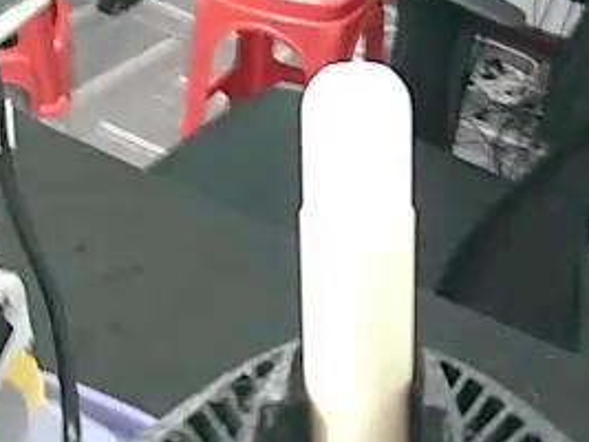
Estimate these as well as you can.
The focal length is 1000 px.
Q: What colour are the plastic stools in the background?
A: The plastic stools are red.
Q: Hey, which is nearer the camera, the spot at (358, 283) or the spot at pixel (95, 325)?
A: The spot at (358, 283) is closer.
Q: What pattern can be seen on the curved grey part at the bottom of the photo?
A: The curved grey part has a row of dark slots separated by ribs.
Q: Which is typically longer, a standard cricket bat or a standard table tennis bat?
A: A standard cricket bat.
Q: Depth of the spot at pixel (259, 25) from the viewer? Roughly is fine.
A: Its depth is about 1947 mm.
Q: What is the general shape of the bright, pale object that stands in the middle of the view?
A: It is an elongated, upright shape with a rounded top.
